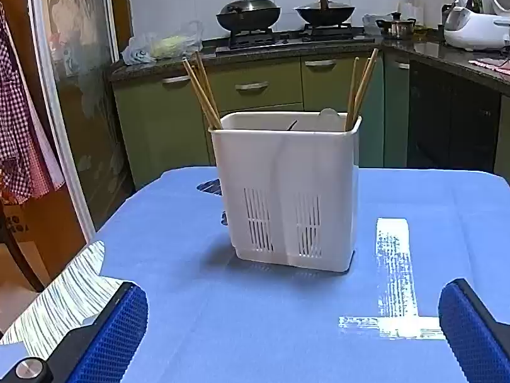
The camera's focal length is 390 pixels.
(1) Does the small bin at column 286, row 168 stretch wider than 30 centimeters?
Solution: No.
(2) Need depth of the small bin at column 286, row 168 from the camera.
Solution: 35.8 centimeters.
